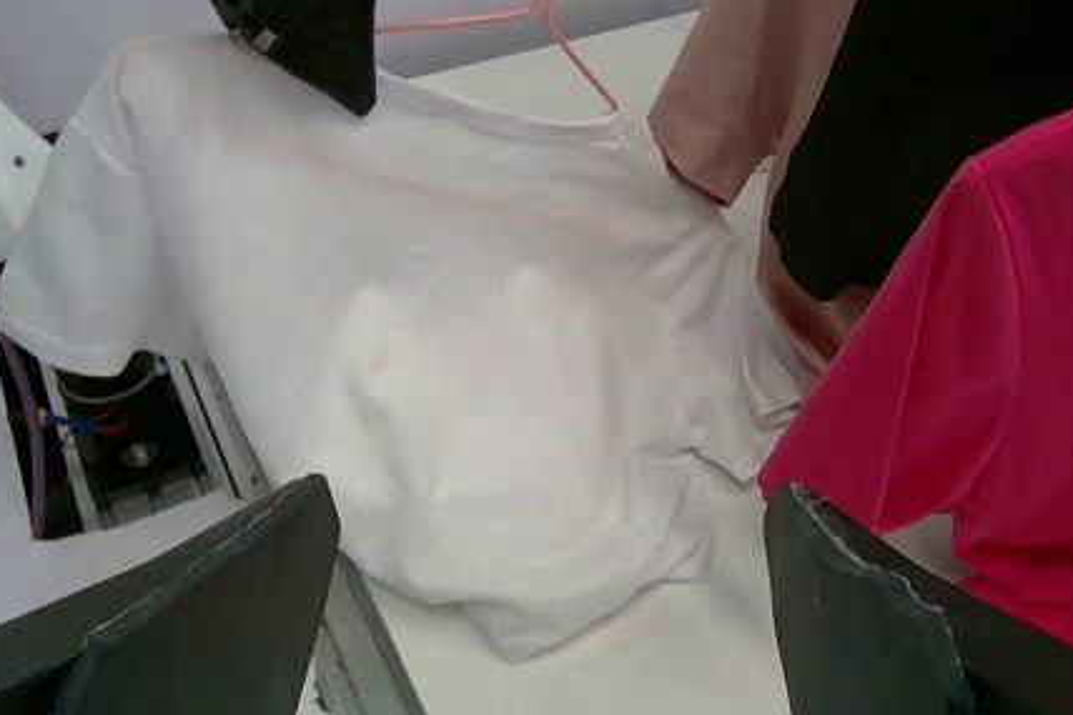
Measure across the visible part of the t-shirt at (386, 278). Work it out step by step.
Physical size ≈ 42.3 cm
Edges: (82, 96), (716, 477)
Size in pixels = √((716 − 82)² + (477 − 96)²) = 740 px
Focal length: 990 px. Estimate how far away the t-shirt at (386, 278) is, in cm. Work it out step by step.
Depth = focal length × physical size / size in pixels = 990 × 42.3 / 740 = 56.6 cm
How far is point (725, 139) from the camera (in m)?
0.578
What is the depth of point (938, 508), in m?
0.488
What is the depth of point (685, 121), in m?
0.579
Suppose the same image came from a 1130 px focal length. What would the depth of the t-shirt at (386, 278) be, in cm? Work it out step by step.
Depth = focal length × physical size / size in pixels = 1130 × 42.3 / 740 = 64.6 cm
